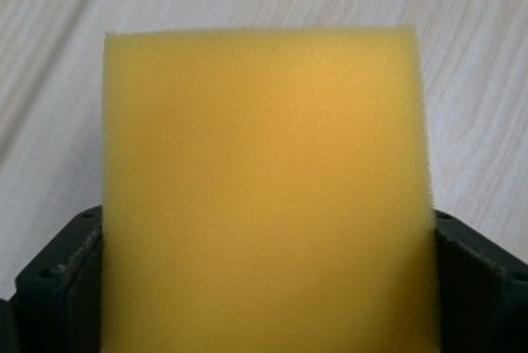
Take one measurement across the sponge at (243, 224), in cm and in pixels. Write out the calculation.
Real size ~ 6.7 cm
Edge pixels: (105, 224), (432, 224)
Apparent size = 432 - 105 = 327 px
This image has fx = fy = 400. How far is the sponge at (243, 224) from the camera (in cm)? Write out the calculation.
Distance = focal length * real size / apparent size = 400 * 6.7 / 327 = 8.2 cm
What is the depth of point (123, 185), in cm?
8.0
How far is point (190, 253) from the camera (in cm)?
7.7
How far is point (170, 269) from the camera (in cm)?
7.7
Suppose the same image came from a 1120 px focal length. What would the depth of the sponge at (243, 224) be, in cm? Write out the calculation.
Distance = focal length * real size / apparent size = 1120 * 6.7 / 327 = 22.9 cm
